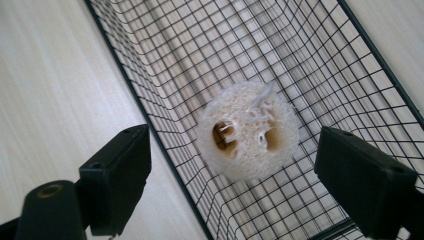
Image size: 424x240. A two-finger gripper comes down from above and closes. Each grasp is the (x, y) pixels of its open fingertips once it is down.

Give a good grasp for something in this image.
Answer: [[234, 77], [254, 190]]

